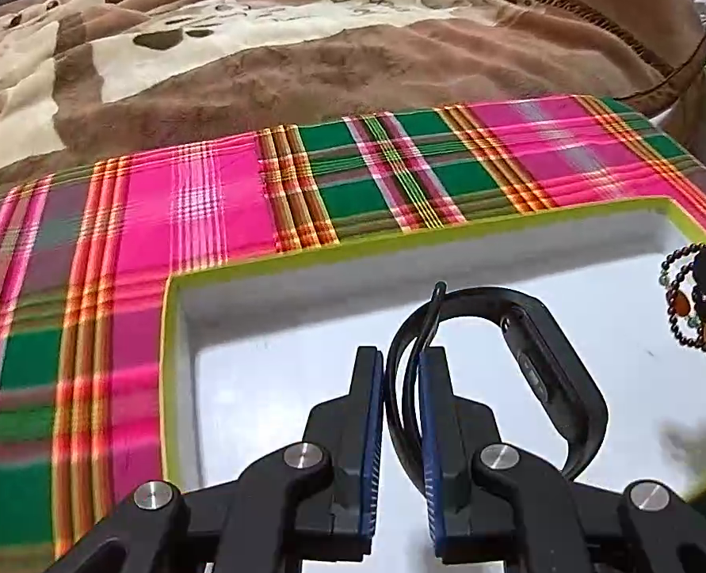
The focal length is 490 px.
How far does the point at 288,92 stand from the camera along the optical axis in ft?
1.711

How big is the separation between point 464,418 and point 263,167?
26.0 cm

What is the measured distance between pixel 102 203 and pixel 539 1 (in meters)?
0.834

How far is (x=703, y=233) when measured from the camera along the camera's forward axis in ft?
0.739

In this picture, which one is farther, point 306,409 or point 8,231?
point 8,231

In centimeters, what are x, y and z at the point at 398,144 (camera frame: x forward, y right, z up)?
(33.6, 3.1, 10.1)

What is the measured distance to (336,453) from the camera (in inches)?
3.42

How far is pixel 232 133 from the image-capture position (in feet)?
1.557

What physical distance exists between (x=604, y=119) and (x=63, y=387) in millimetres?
448

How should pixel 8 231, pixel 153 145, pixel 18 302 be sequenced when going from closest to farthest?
pixel 18 302 → pixel 8 231 → pixel 153 145

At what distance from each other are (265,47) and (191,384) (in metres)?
0.536

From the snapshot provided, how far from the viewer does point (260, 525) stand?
6.7cm

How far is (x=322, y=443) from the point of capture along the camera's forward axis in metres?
0.090

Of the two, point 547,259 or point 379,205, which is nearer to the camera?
point 547,259

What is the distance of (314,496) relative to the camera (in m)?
0.078

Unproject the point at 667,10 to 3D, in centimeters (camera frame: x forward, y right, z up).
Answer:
(60.9, 53.8, 46.9)

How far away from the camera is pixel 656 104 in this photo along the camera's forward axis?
60.6 centimetres
